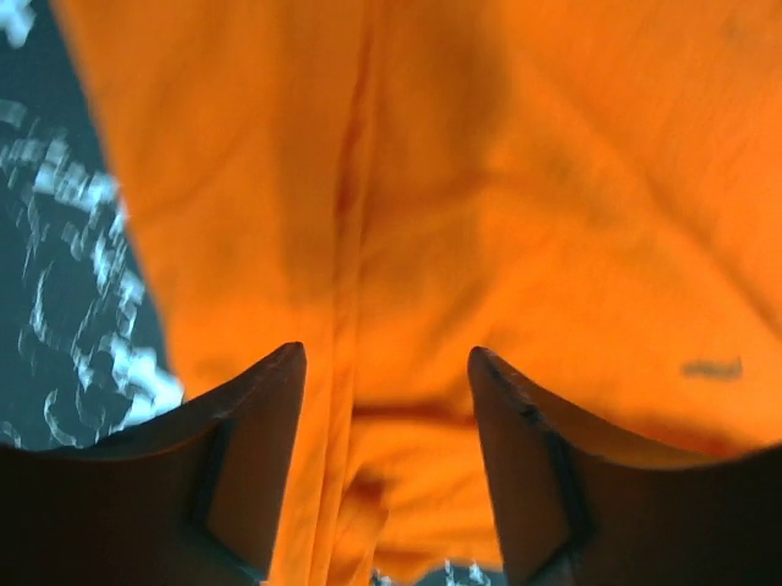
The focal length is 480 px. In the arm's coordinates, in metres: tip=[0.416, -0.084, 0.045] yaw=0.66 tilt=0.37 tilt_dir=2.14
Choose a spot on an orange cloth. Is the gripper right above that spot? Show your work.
Orange cloth: pixel (395, 186)
Spot straight below the gripper: (384, 310)
Offset right in the picture ~ 0.003 m
Offset up in the picture ~ 0.047 m
Picture right, in the arm's axes = (cos(yaw), sin(yaw)) = (cos(0.66), sin(0.66)) = (0.790, 0.613)
Picture up, in the arm's axes = (-sin(yaw), cos(yaw)) = (-0.613, 0.790)
Move = offset right * picture right + offset up * picture up = 0.003 * (0.790, 0.613) + 0.047 * (-0.613, 0.790) = (-0.026, 0.039) m
Target = tip + move = (0.416, -0.084) + (-0.026, 0.039) = (0.390, -0.045) m
Distance to move = sqrt((-0.026)**2 + 0.039**2) = 0.047 m
Lined up (within 0.02 m)? 0.047 >= 0.02, so no
